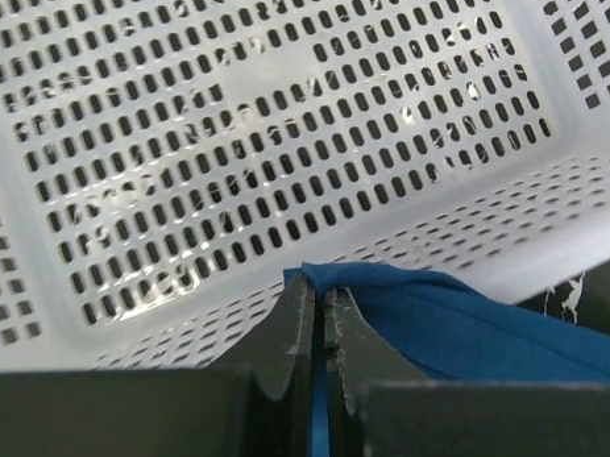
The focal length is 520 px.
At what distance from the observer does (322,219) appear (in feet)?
0.841

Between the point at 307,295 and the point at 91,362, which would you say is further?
the point at 91,362

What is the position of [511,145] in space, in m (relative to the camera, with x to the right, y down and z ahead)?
(0.109, -0.044, 0.265)

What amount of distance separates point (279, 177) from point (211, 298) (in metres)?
0.068

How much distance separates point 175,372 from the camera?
0.037 metres

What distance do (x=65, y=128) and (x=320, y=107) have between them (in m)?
0.126

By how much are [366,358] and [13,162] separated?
228 mm

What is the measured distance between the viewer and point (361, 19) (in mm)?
267

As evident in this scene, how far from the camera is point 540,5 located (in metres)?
0.255

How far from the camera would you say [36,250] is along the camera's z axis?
0.807 ft

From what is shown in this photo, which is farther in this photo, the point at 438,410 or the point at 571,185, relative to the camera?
the point at 571,185

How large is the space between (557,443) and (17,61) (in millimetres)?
295

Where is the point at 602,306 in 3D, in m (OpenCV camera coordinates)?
(0.156, 0.041, 0.259)

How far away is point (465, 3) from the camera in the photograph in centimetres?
26.9

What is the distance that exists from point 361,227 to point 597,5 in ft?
0.498

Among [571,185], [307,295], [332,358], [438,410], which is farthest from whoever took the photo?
[571,185]

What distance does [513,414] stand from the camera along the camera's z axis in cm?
3.2

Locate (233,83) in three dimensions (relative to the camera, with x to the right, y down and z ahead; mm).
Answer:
(-36, -73, 261)

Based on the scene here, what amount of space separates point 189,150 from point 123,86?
0.046 m

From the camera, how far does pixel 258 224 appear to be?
0.835 ft

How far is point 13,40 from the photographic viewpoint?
261 mm

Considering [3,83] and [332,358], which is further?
[3,83]

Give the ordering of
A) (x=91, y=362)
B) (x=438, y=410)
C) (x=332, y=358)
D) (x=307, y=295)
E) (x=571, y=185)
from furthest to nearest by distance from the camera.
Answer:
(x=91, y=362) > (x=571, y=185) > (x=307, y=295) > (x=332, y=358) > (x=438, y=410)
